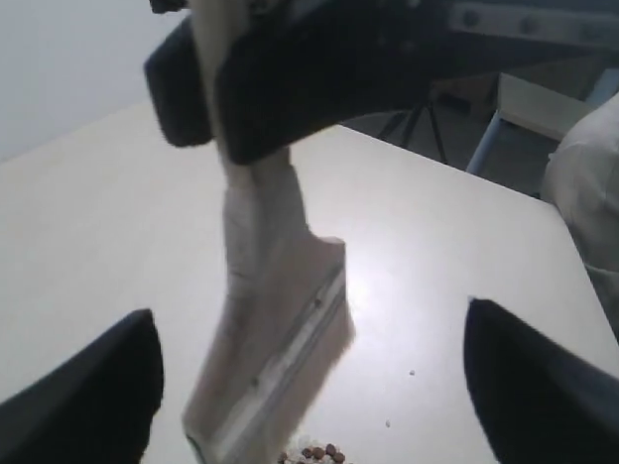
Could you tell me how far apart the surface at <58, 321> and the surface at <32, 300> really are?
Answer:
It's about 3.0cm.
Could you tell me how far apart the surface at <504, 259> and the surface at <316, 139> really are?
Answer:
It's about 34.5cm.
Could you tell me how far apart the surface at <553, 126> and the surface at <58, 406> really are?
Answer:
It's about 161.0cm.
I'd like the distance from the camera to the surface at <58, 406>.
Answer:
About 7.7cm.
